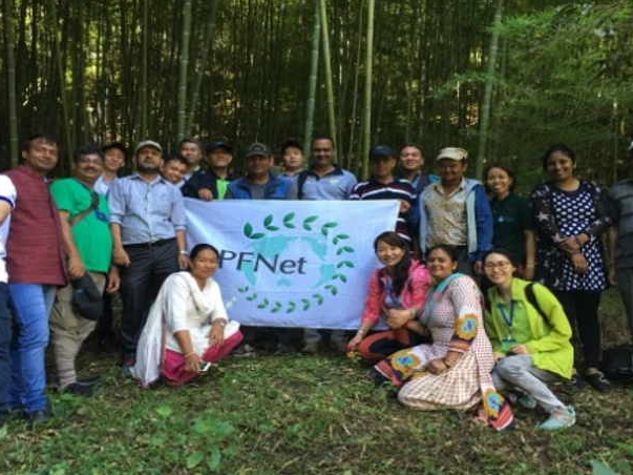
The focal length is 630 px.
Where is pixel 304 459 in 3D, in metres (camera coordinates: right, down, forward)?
(-0.05, 0.99, 2.83)

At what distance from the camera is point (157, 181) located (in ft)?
12.9

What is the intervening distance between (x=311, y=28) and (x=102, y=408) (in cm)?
651

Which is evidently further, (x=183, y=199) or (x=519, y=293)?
(x=183, y=199)

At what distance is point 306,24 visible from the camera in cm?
857

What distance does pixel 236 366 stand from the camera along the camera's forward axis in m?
3.92

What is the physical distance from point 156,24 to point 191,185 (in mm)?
4325

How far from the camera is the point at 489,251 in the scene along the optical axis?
3743 mm

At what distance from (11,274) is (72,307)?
0.54 m

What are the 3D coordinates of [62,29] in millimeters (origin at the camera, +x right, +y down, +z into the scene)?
(-3259, -2659, 8059)

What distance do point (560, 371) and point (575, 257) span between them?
72 centimetres

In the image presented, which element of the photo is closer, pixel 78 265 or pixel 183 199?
pixel 78 265

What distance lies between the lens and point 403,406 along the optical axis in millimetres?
3355

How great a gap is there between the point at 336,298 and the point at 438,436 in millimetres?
1374

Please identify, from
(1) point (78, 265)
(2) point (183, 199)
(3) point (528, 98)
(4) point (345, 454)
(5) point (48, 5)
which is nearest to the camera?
(4) point (345, 454)

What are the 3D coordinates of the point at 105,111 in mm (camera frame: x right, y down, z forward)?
(-3157, -1876, 9413)

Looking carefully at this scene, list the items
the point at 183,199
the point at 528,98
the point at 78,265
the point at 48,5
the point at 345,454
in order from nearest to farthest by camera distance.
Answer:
the point at 345,454 → the point at 78,265 → the point at 183,199 → the point at 528,98 → the point at 48,5

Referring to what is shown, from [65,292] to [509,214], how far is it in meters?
2.68

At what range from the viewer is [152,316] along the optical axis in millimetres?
3615

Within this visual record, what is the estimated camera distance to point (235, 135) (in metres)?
8.96

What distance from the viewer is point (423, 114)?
8212 millimetres

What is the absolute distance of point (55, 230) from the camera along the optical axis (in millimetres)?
3239

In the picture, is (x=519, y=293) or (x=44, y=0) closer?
(x=519, y=293)
